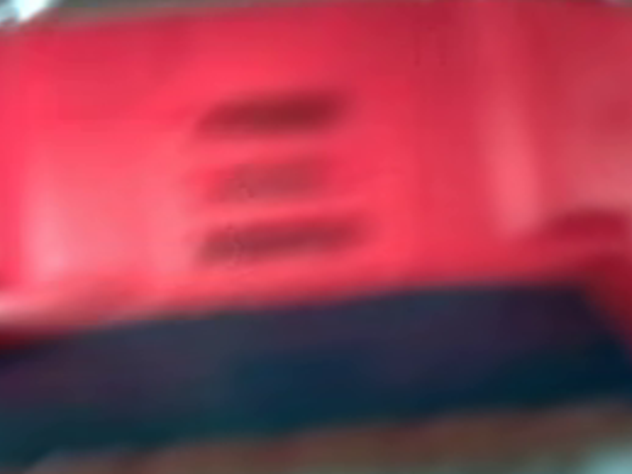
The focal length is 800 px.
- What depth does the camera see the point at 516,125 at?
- Looking through the camera, the point at 516,125 is about 6.6 centimeters away.
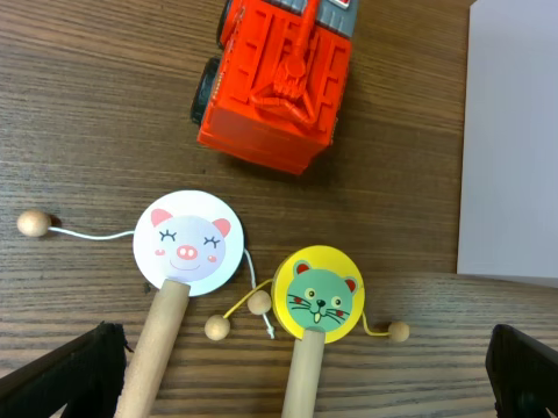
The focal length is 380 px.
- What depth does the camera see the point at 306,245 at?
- Looking through the camera, the point at 306,245 is about 20.1 centimeters away.
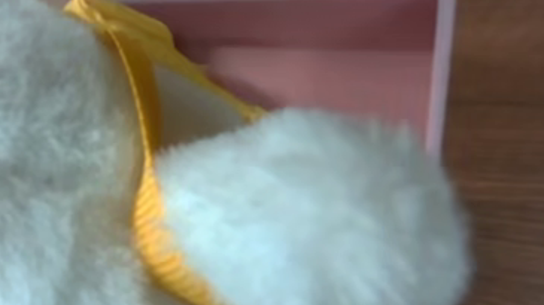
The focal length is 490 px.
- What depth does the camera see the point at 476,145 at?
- Looking through the camera, the point at 476,145 is about 28.6 centimeters away.
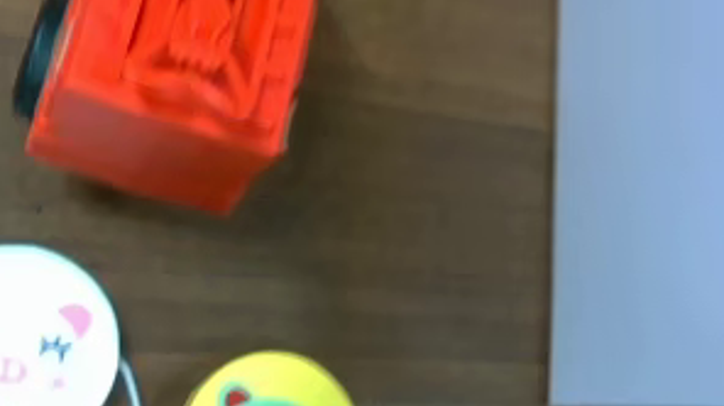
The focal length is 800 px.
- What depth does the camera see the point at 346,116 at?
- Looking through the camera, the point at 346,116 is about 24.1 centimeters away.
